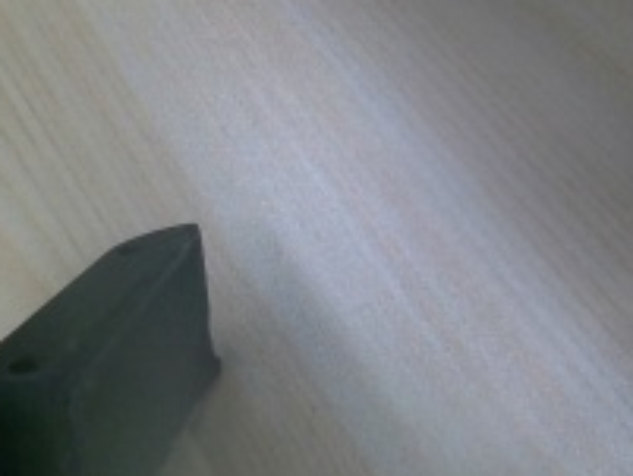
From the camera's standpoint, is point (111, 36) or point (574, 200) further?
point (111, 36)

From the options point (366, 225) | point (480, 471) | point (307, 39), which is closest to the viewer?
point (480, 471)

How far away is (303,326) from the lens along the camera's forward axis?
106 millimetres

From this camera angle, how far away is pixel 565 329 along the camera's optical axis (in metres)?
0.099

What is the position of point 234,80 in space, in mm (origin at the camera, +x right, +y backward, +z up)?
(-15, -131, 29)

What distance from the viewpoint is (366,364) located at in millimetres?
102

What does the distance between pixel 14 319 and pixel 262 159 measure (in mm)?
46

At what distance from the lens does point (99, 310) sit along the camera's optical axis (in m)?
0.070

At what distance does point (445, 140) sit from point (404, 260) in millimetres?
24

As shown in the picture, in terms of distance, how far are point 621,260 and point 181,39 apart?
0.092 m

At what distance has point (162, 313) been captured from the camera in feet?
0.253

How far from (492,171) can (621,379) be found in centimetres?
4.0

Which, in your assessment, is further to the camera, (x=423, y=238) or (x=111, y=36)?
(x=111, y=36)

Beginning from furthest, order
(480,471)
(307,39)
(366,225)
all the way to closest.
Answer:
(307,39) → (366,225) → (480,471)

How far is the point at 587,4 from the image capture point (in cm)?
12.6

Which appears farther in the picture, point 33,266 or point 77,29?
point 77,29

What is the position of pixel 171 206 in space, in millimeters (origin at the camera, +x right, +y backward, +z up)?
(-24, -120, 5)

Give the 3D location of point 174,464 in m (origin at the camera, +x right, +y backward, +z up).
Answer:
(-0.019, -0.100, -0.031)

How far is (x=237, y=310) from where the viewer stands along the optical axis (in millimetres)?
109

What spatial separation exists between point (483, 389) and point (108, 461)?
0.053 meters

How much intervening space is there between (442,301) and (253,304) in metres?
0.029

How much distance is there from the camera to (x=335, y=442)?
0.097m

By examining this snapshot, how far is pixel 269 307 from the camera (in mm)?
108
